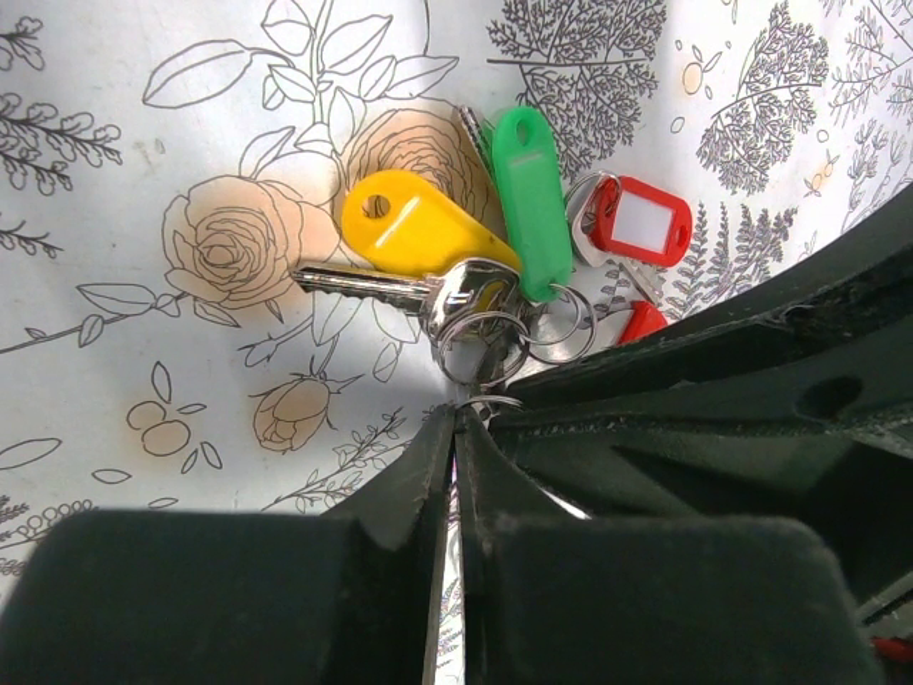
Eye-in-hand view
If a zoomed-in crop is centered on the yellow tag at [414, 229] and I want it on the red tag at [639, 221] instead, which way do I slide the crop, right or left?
Right.
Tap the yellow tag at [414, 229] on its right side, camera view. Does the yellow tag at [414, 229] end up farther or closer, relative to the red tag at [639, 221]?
Farther.
